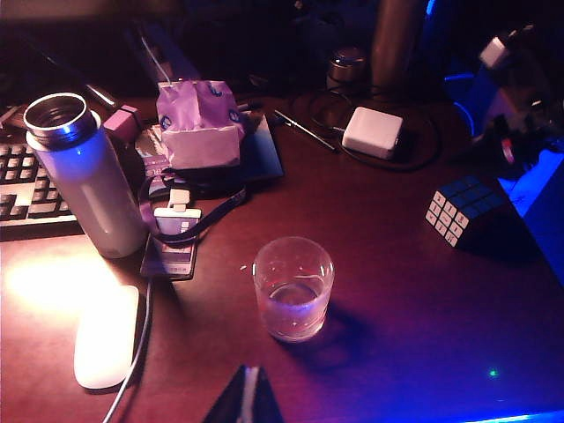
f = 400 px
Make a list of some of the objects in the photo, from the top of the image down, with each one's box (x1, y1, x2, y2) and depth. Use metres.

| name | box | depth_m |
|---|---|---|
| pink tissue pack | [156, 80, 245, 169] | 0.524 |
| metal bottle | [24, 93, 146, 258] | 0.362 |
| pink box | [103, 105, 143, 144] | 0.610 |
| white power adapter | [342, 107, 403, 160] | 0.613 |
| computer keyboard | [0, 144, 76, 228] | 0.529 |
| Rubik's cube | [426, 176, 505, 247] | 0.480 |
| ID badge | [140, 208, 201, 279] | 0.493 |
| clear drinking glass | [253, 236, 334, 343] | 0.460 |
| white computer mouse | [74, 286, 139, 390] | 0.422 |

